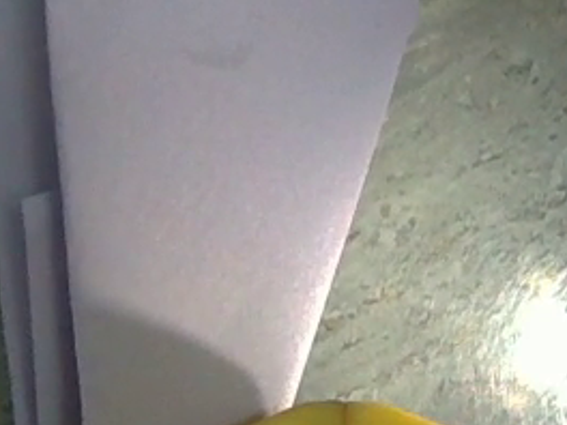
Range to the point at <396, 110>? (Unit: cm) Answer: About 10 centimeters.
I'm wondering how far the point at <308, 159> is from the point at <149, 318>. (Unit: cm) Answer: About 2 centimeters.
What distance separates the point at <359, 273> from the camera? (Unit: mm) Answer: About 103 millimeters.
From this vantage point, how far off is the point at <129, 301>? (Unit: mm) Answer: About 80 millimeters.
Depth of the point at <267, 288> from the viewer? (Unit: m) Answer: About 0.09 meters.
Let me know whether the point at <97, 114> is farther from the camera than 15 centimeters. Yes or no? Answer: No.
